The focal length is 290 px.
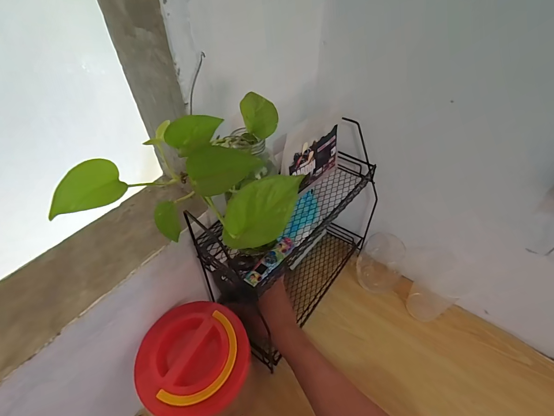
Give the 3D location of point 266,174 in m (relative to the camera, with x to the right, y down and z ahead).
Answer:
(-0.012, -0.038, 0.327)

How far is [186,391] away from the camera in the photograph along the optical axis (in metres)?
0.343

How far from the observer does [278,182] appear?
0.717 feet

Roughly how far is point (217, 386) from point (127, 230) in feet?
0.738

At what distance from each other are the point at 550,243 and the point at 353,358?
34.5 cm

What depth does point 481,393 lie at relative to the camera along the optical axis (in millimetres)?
475

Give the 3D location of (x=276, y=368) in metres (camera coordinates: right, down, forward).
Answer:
(-0.001, 0.274, 0.500)

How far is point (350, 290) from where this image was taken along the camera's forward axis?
23.72 inches

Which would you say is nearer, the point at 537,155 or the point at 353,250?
the point at 537,155

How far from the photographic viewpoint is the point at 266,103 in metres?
0.294

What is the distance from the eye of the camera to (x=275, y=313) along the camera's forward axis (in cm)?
44.6

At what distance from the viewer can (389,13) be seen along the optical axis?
436 mm

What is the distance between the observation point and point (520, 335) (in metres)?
0.521

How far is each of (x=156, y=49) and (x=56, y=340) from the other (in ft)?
0.987

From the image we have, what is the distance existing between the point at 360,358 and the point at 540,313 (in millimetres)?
302

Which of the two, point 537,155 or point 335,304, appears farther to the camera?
point 335,304

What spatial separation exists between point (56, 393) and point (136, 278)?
151 mm

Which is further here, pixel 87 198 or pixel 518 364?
pixel 518 364

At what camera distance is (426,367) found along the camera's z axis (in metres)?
0.500

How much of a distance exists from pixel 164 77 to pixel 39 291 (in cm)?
27.0

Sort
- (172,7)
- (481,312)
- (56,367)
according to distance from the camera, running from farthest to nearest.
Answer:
(481,312)
(56,367)
(172,7)

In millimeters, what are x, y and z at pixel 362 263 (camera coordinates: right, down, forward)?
(181, 119, 624)

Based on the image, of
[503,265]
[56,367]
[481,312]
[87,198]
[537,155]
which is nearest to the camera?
[87,198]
